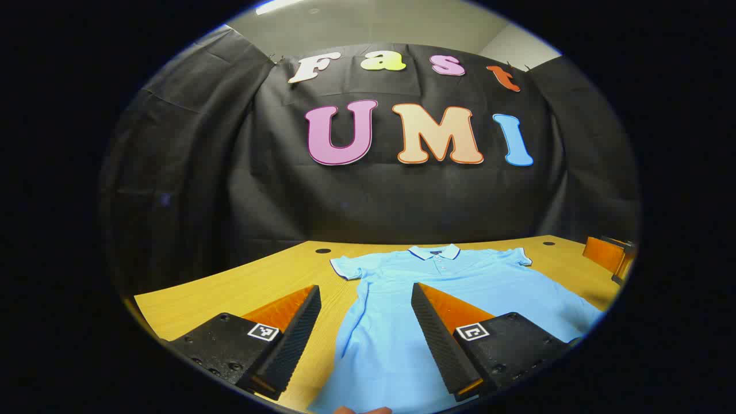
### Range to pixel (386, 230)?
about 681 mm

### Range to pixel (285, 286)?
about 311 mm

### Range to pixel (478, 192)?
about 599 mm

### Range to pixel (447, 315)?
about 83 mm

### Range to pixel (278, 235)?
about 723 mm

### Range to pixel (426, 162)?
about 627 mm

